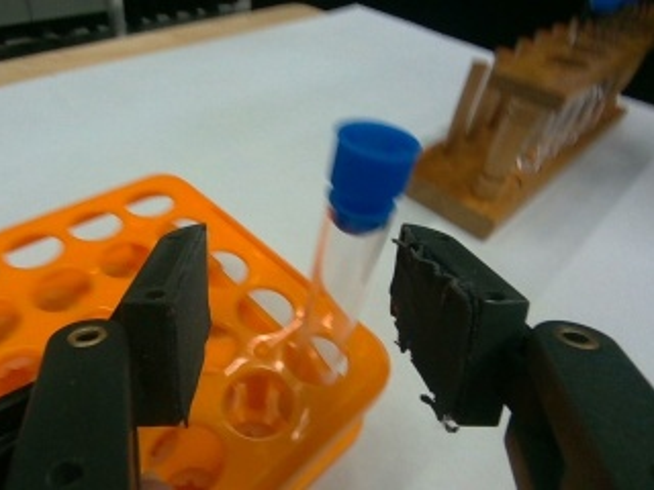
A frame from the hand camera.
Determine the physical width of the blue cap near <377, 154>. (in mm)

Around 15 millimetres.

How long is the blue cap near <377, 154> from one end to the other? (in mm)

Around 22 millimetres.

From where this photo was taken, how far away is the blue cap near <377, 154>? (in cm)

Around 8.3 centimetres.

